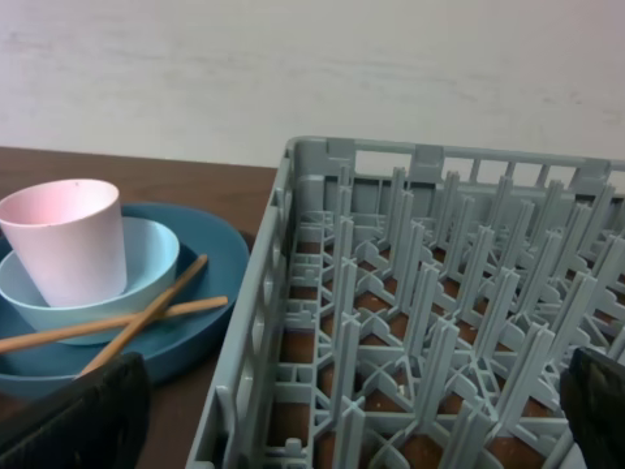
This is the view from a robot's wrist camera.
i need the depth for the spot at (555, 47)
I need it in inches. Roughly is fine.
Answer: 20in.
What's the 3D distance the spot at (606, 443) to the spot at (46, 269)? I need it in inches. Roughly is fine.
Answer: 13in.
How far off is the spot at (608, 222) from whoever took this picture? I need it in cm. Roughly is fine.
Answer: 43cm.
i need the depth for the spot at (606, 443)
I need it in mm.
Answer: 78mm.
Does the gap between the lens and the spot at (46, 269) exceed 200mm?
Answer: Yes.
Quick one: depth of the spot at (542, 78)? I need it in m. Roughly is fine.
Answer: 0.53m.
